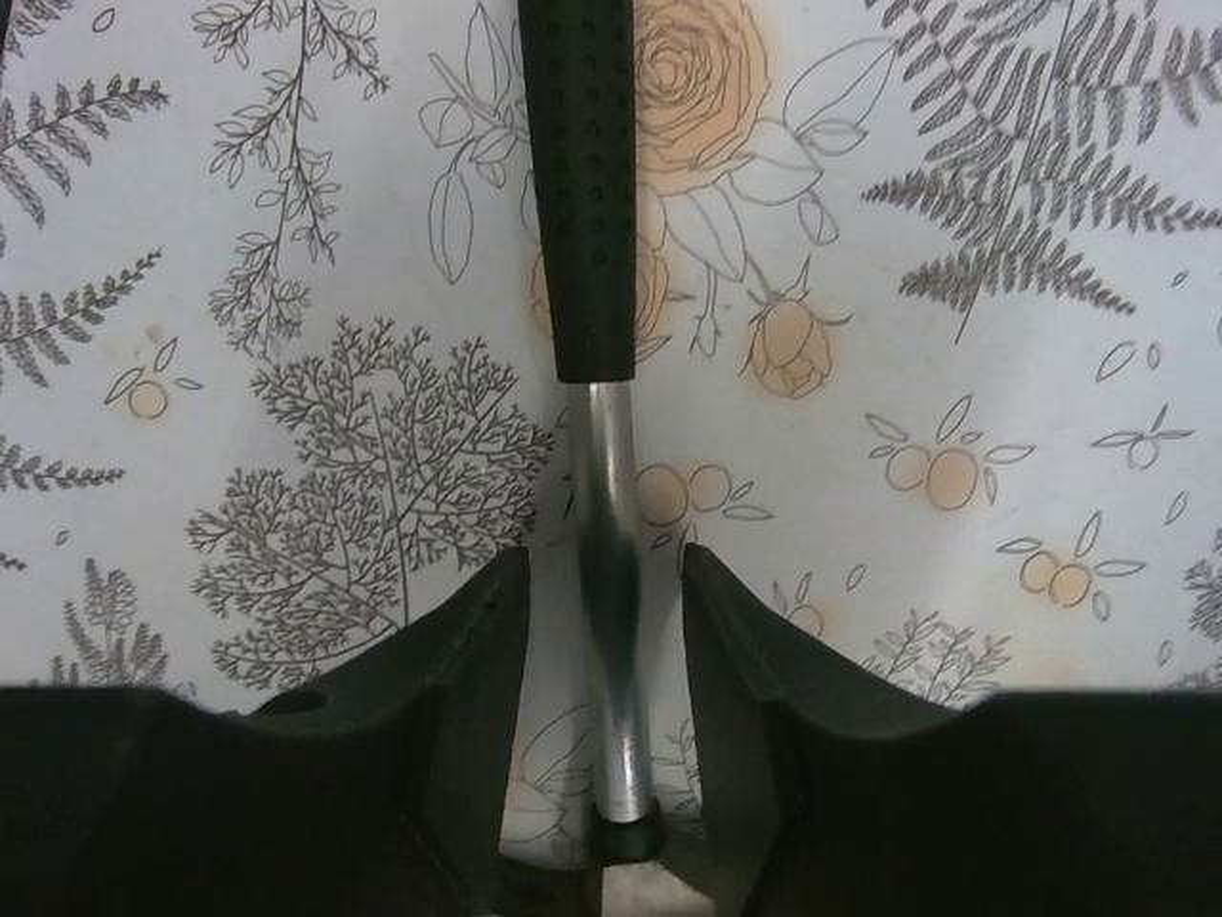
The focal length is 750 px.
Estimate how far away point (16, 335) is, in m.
0.141
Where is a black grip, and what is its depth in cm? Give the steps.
Position in the image: (575, 39)
Edge pixels: (536, 192), (634, 189)
Size in pixels = √((634 − 536)² + (192 − 189)²) = 98 px
True size ≈ 1.7 cm
Distance from the camera = focal length × true size ÷ size in pixels = 750 × 1.7 ÷ 98 = 13.0 cm
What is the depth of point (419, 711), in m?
0.070
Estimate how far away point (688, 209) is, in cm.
14.4
